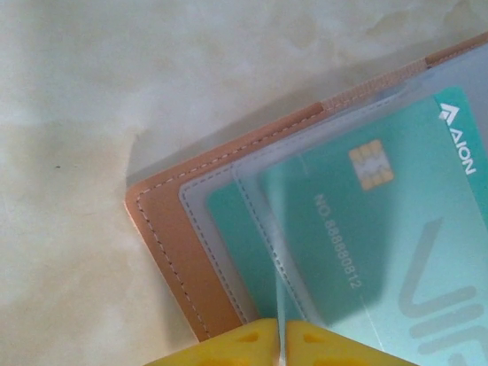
Which way, and how far, should the hand shift sideways to be centered on the card holder seen at [169, 235]? Report lengths in centimeters. Roughly is fine. left: 3 centimeters
up/down in my cam frame to face the card holder seen at [169, 235] up
The card holder seen at [169, 235] is how far from the camera? Report lengths in centimeters. Roughly is fine. ~9 centimeters
